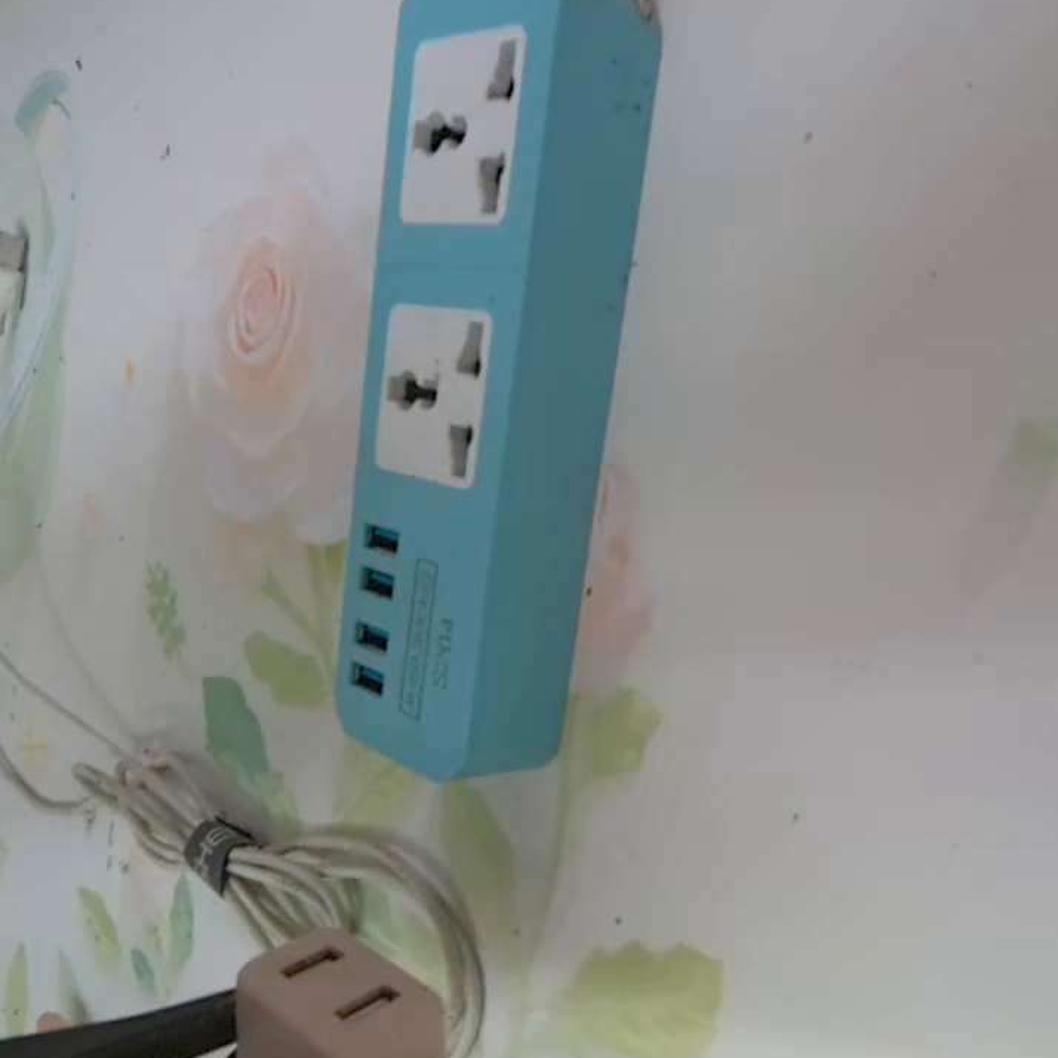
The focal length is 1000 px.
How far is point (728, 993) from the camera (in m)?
0.218
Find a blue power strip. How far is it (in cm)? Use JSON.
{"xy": [526, 64], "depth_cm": 19.7}
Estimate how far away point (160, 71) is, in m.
0.349
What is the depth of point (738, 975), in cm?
21.6
